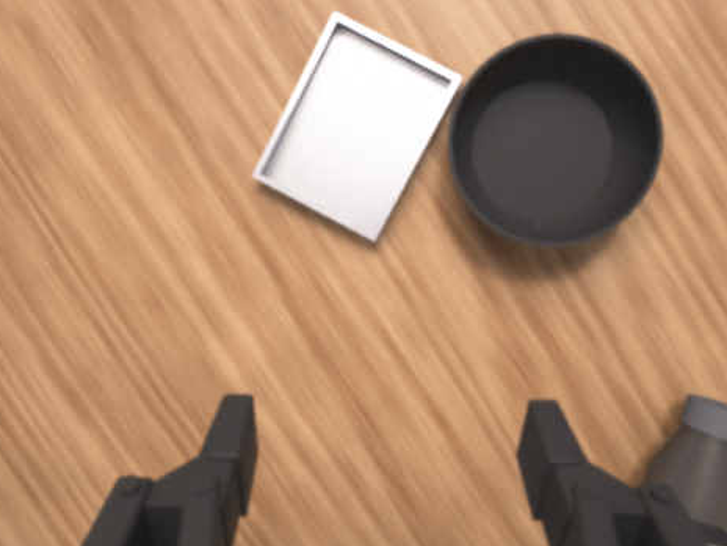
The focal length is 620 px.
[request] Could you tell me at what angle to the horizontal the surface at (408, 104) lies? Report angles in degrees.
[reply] 0°
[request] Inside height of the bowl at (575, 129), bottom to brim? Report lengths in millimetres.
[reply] 29 mm
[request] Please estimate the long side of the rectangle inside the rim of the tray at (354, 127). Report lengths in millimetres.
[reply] 87 mm
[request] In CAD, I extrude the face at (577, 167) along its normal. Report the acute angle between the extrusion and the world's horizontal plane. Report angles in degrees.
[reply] 90°
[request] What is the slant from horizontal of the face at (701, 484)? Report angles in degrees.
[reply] 31°
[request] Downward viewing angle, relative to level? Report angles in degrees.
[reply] 84°
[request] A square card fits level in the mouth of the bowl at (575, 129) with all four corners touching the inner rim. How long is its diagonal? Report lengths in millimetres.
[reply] 93 mm
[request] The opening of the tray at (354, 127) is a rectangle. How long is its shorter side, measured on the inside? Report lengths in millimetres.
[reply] 66 mm
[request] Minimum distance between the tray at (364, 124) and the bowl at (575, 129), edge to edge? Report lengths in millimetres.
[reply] 9 mm
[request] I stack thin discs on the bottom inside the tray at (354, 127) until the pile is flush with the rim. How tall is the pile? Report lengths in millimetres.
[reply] 10 mm
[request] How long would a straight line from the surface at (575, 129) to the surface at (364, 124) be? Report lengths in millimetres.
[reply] 107 mm
